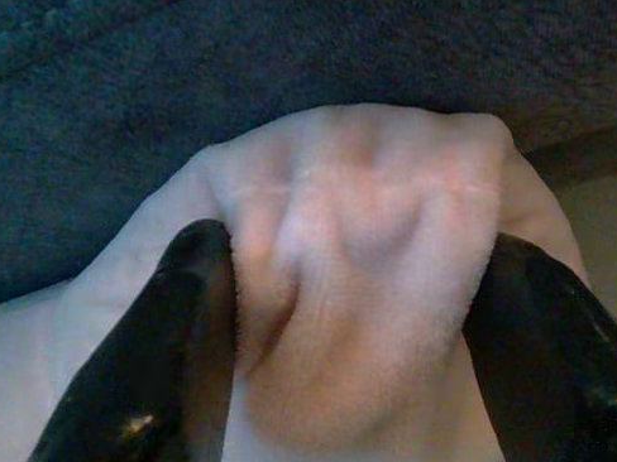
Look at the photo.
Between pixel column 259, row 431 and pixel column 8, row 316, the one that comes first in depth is pixel column 259, row 431.
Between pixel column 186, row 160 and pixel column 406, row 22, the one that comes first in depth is pixel column 406, row 22.
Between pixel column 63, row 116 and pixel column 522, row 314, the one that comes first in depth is pixel column 522, row 314.
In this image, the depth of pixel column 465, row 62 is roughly 8.7 cm.
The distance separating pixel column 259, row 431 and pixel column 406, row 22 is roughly 7.4 cm.
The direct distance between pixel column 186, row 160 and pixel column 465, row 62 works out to 6.3 cm.
